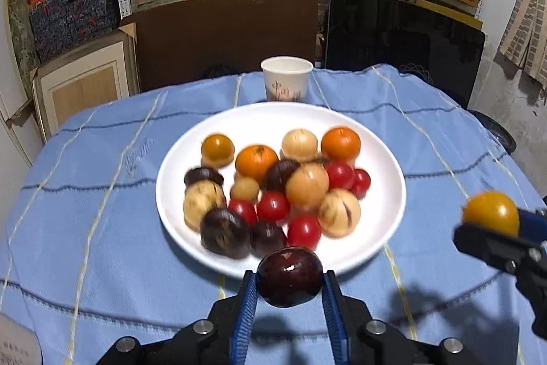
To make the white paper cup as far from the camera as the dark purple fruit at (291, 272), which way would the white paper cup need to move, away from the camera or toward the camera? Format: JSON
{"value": "toward the camera"}

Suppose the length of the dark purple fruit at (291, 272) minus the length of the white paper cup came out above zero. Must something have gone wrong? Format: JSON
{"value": "yes"}

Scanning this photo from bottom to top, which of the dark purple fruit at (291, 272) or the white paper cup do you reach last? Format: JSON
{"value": "the white paper cup"}

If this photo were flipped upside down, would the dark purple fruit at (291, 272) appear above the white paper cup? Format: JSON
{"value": "yes"}

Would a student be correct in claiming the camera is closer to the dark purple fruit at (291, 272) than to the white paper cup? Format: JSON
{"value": "yes"}

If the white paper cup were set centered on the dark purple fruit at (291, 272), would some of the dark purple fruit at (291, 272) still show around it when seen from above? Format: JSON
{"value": "no"}

